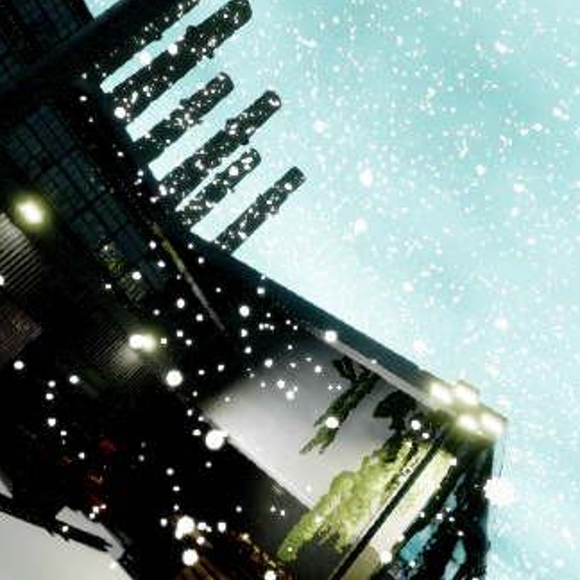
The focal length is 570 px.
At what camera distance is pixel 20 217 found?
47.8 ft

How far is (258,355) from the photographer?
22.6 m

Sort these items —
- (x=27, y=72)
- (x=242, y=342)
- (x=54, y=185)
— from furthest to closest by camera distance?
(x=242, y=342), (x=54, y=185), (x=27, y=72)

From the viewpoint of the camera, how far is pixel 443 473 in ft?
56.7

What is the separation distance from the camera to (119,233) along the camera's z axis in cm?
1692

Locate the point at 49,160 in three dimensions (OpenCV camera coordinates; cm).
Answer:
(-572, -299, 1468)

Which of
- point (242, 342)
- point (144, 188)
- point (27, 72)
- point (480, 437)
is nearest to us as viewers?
point (27, 72)

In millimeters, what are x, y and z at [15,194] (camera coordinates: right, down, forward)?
(-6373, -2118, 14256)

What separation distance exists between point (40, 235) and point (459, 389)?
11874 mm

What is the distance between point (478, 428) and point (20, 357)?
13.7m

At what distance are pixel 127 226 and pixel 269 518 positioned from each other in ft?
42.3

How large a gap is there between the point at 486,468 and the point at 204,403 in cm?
1077

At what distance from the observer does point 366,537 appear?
14948mm

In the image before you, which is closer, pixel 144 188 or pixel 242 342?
pixel 242 342

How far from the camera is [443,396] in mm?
17098

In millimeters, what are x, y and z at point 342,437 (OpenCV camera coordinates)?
(1912, 5277, 19540)

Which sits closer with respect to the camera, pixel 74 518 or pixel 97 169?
pixel 97 169

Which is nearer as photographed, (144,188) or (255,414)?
(255,414)

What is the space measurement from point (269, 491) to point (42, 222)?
14.0 metres

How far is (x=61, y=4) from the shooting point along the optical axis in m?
16.5

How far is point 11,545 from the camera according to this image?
446 inches

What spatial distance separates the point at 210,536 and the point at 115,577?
8535 millimetres

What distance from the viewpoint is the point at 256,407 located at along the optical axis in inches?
836
